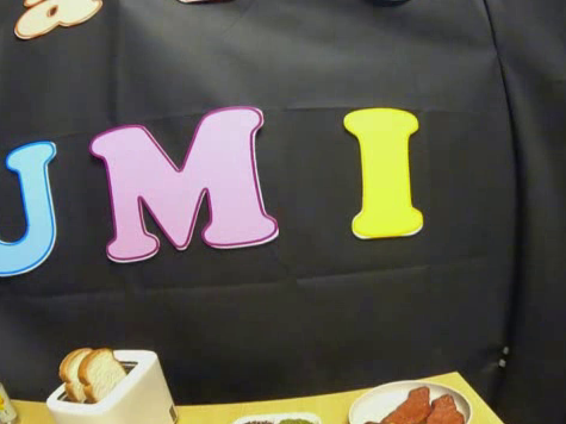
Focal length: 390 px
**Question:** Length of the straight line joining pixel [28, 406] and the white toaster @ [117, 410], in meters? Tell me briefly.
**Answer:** Looks like 0.434 m.

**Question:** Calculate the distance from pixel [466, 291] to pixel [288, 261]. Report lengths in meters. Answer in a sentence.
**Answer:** They're about 0.446 m apart.

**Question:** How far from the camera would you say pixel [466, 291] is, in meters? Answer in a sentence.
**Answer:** I'd estimate 0.829 m.

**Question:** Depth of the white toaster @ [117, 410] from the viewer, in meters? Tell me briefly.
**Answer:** Roughly 0.417 m.

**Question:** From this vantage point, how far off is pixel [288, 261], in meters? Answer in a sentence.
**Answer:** Pixel [288, 261] sits about 0.764 m away.

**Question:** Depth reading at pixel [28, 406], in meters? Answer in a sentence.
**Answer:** That's 0.607 m.

